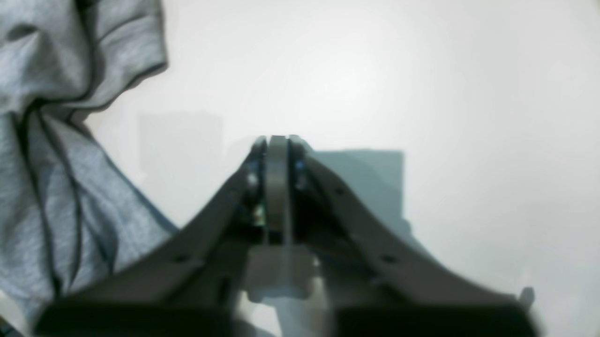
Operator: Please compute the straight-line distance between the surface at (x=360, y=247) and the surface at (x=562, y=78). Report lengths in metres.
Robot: 0.102
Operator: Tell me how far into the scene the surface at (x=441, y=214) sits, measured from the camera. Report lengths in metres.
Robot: 0.113
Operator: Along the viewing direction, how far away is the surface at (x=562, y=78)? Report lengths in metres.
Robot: 0.092
